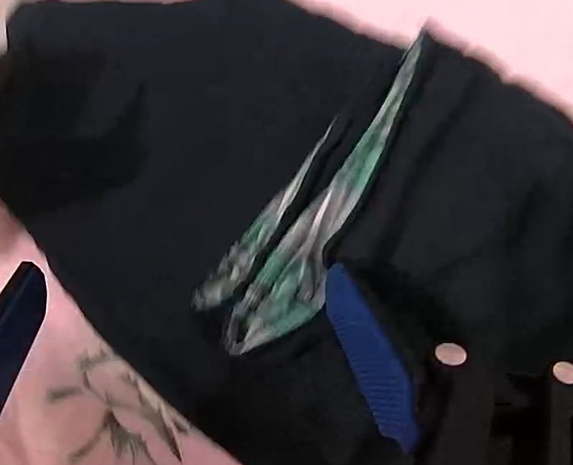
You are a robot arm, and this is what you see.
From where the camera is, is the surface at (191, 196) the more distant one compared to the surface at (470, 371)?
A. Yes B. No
A.
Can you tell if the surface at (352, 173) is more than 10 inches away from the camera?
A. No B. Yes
A.
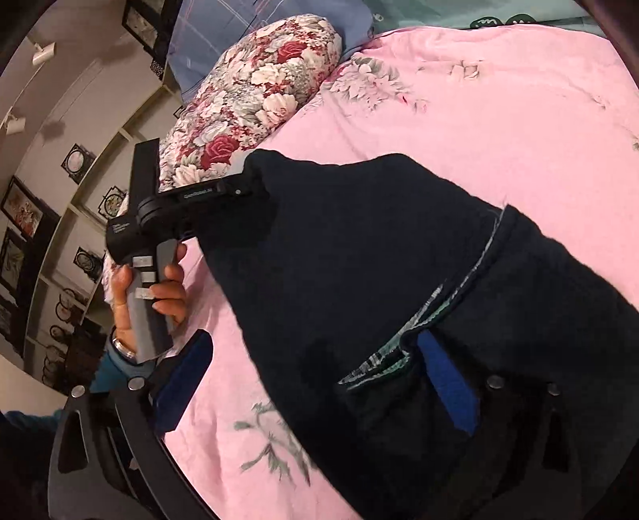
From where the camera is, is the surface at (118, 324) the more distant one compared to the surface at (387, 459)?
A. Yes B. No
A.
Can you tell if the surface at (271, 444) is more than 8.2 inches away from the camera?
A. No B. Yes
A.
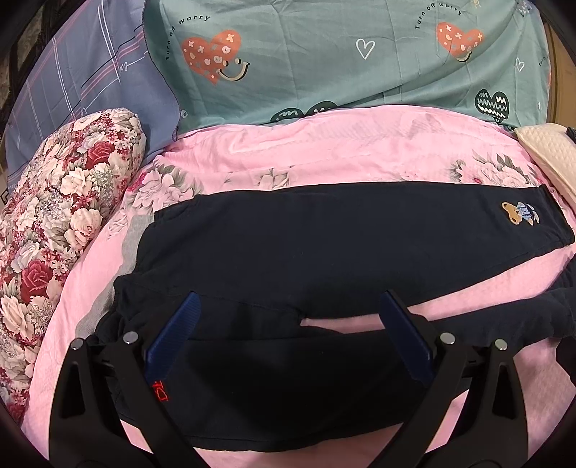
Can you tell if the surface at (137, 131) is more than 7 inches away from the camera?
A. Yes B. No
A.
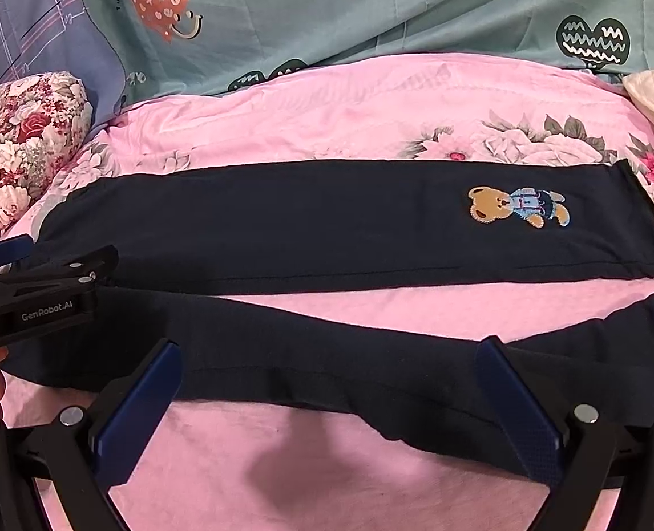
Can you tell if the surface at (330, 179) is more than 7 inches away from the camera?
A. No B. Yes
B.
